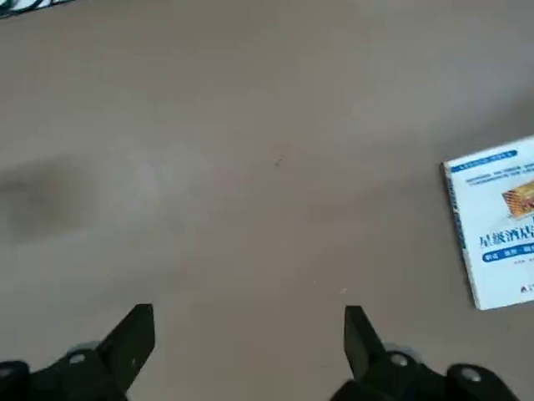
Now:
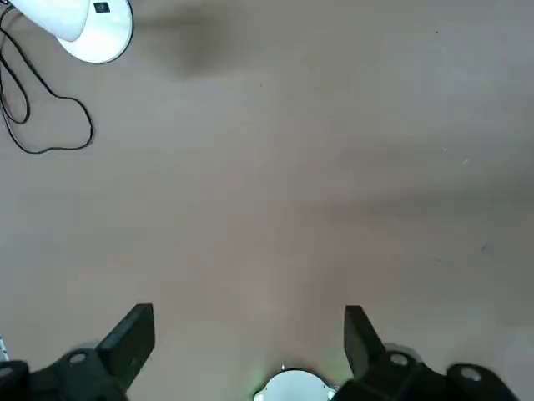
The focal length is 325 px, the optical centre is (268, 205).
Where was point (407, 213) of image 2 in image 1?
[293, 354]
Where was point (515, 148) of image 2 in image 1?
[393, 270]
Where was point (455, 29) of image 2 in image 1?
[296, 159]
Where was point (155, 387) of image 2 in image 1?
out of view
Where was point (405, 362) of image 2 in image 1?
on the gripper
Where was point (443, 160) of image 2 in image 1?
[318, 293]
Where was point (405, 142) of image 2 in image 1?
[272, 279]
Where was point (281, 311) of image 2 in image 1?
out of view
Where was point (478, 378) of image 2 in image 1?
on the gripper
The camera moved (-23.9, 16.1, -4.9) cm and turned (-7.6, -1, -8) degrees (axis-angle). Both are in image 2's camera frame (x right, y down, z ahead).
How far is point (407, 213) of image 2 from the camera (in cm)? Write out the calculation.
Same point in image 1: (293, 354)
Lens distortion: small
Without the rotation = (293, 354) rotated by (7.6, 1, 8) degrees = (280, 307)
Parallax in x = 280 − 407 = -127 px
Pixels from centre = 280 − 268 = 12 px
Depth = (focal length × move right − pixels from centre × move ahead) / parallax = (325 × (-23.9) − 12 × (-4.9)) / (-127) = (-7767.5 − (-58.8)) / (-127) = -7708.7 / (-127) = 60.7 cm
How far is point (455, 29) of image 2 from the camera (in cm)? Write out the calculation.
Same point in image 1: (296, 159)
Lens distortion: small
Without the rotation = (296, 159) rotated by (7.6, 1, 8) degrees = (312, 119)
Parallax in x = 312 − 455 = -143 px
Pixels from centre = 312 − 268 = 44 px
Depth = (focal length × move right − pixels from centre × move ahead) / parallax = (325 × (-23.9) − 44 × (-4.9)) / (-143) = (-7767.5 − (-215.6)) / (-143) = -7551.9 / (-143) = 52.8 cm
